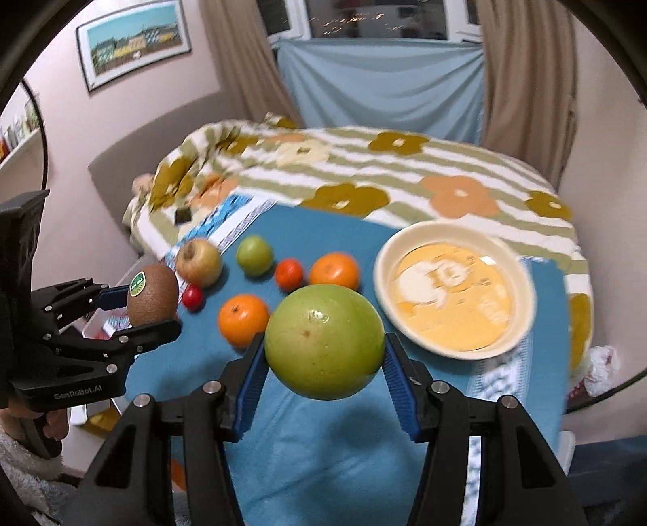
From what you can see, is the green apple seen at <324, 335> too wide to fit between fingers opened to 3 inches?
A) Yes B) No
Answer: B)
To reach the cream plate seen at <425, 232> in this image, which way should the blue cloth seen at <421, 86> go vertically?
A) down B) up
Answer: A)
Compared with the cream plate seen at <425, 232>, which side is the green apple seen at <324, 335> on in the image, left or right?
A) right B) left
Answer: B)
